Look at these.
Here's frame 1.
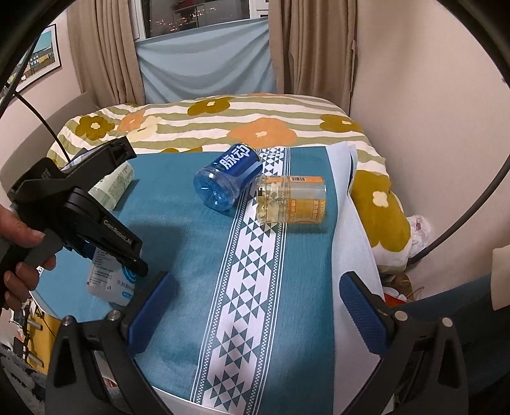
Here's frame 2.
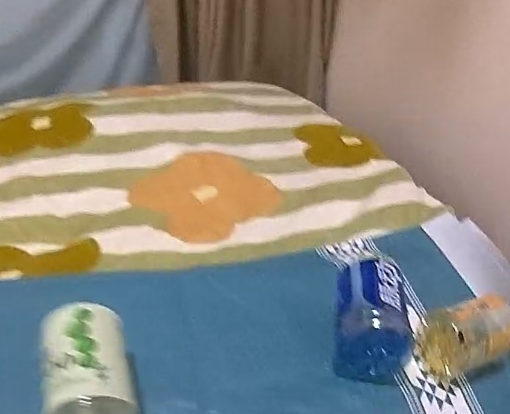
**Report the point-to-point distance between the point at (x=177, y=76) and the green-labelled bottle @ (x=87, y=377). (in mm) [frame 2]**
1209

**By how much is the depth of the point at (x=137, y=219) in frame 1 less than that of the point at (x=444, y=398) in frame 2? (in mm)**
89

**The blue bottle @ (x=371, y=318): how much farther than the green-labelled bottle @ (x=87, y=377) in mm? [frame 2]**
104

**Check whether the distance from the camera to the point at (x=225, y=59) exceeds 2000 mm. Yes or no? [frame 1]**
No

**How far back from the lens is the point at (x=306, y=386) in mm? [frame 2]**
326

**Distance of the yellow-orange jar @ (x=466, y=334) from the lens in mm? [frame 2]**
335

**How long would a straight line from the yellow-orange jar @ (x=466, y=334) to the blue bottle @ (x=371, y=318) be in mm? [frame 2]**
87

